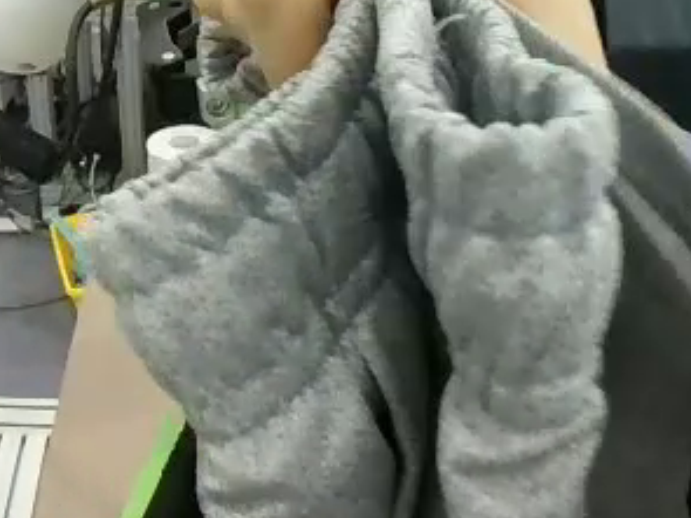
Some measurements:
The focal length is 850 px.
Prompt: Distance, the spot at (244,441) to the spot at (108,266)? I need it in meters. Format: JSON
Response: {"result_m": 0.026}

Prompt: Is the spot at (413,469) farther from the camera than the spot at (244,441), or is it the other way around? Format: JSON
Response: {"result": "spot at (413,469)"}

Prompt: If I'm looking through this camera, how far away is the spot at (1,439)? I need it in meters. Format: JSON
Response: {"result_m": 0.863}

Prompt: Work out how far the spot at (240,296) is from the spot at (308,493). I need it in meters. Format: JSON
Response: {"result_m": 0.025}

